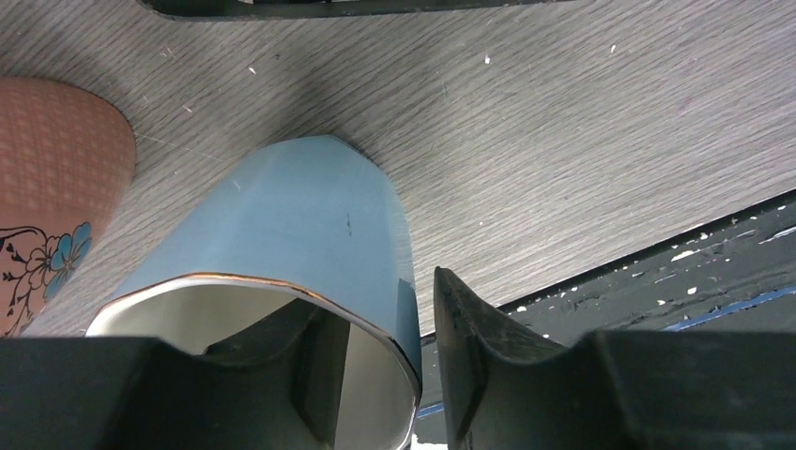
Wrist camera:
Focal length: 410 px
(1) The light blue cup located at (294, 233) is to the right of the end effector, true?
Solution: no
